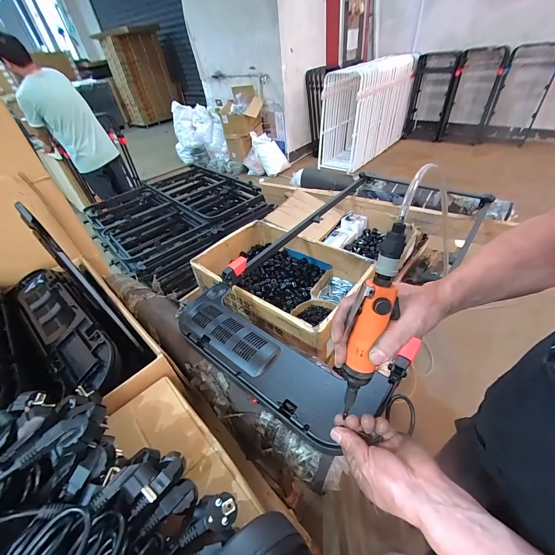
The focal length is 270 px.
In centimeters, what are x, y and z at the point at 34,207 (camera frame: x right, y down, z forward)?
(-63.9, -18.3, 71.8)

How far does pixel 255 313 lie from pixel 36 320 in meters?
0.532

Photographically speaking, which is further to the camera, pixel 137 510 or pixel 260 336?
pixel 260 336

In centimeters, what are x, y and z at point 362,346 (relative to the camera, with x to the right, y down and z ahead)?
(10.3, 8.4, 33.1)

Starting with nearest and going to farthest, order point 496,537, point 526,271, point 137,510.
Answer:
point 496,537
point 137,510
point 526,271

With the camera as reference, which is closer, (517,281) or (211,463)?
(517,281)

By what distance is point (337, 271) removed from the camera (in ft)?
3.137

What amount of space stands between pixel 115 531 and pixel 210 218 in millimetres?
1548

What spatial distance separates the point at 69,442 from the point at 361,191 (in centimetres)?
124.7

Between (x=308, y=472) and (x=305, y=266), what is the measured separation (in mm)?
685

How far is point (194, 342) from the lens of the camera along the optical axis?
1.978 ft

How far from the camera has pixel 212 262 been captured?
1.022 m

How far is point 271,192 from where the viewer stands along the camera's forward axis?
1408 mm

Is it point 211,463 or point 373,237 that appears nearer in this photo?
point 211,463

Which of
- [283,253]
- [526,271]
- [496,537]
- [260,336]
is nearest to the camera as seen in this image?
[496,537]

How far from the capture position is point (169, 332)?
68.7cm

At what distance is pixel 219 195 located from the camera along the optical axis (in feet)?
7.568

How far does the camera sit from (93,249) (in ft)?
2.858

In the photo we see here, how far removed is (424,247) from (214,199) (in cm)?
174.8

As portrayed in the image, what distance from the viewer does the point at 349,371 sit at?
35.1 centimetres

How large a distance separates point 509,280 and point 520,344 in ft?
4.342

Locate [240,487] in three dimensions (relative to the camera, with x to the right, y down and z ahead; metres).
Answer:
(-0.052, 0.296, 0.384)

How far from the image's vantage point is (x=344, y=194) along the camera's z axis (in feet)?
3.662
